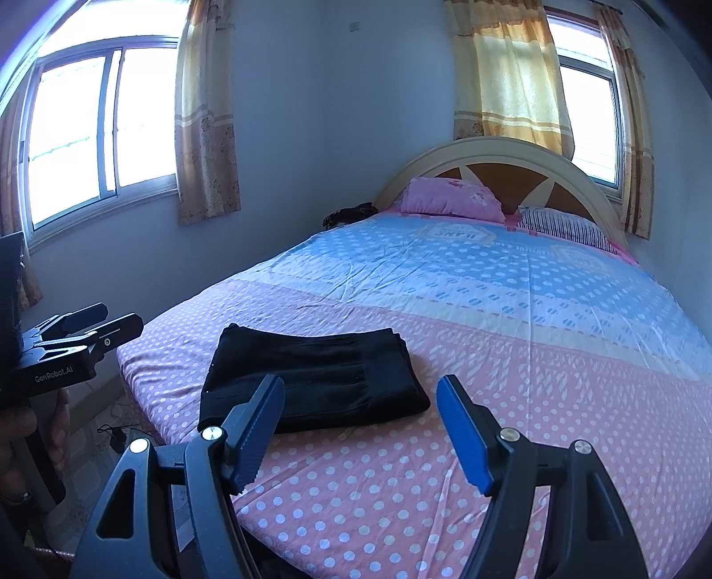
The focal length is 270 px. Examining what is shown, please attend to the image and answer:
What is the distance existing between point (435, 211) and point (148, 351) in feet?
4.719

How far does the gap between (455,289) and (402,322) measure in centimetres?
19.1

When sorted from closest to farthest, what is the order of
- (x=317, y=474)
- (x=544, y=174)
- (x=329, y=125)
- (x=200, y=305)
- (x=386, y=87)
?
(x=317, y=474) → (x=200, y=305) → (x=544, y=174) → (x=386, y=87) → (x=329, y=125)

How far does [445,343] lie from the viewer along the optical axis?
0.431 metres

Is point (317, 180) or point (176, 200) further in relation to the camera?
point (317, 180)

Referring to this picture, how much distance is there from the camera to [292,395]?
0.292 meters

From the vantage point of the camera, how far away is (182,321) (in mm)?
498

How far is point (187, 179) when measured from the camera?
3.674 ft

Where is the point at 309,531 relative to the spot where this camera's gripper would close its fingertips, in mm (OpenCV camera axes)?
(-44, 162, 52)

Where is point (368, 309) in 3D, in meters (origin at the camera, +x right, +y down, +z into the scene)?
(0.021, 0.004, 0.533)

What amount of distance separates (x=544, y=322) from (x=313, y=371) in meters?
0.461

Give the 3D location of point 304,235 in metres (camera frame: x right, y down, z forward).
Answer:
(-0.432, -0.580, 2.155)

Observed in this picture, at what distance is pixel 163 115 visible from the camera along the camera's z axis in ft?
3.053

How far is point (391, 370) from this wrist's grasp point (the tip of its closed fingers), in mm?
199

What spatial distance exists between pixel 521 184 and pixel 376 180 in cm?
112.4

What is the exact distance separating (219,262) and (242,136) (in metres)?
0.827

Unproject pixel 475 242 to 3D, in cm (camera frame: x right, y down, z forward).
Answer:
(45.2, -24.8, 96.3)

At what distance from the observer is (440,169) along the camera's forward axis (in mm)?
1732

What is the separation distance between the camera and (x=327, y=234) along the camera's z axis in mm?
1096

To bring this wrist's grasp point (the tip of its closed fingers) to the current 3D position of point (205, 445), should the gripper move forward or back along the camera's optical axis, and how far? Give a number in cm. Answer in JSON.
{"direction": "back", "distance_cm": 6.2}

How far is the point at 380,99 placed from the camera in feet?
5.634

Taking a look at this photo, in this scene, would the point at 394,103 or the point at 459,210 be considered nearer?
the point at 459,210

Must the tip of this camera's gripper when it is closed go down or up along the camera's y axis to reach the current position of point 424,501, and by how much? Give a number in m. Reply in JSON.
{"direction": "down", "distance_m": 0.145}

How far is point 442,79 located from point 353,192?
4.018ft

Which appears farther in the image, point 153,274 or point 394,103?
point 394,103

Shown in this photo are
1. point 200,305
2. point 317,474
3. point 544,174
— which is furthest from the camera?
point 544,174

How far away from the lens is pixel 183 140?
101.8 centimetres
